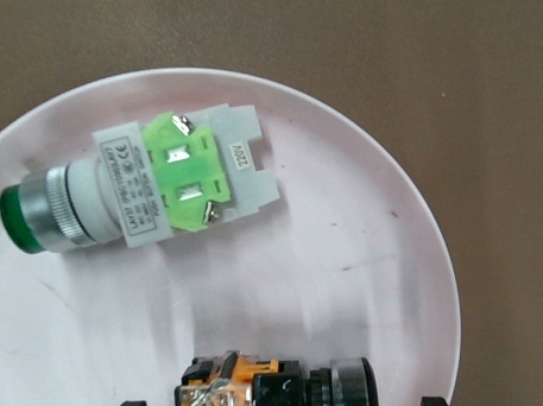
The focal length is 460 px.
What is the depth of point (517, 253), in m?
0.18
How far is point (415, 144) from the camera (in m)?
0.17
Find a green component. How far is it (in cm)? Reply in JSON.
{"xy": [187, 167], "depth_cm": 13.9}
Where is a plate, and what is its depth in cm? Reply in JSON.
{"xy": [46, 337], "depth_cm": 16.7}
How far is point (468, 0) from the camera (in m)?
0.17
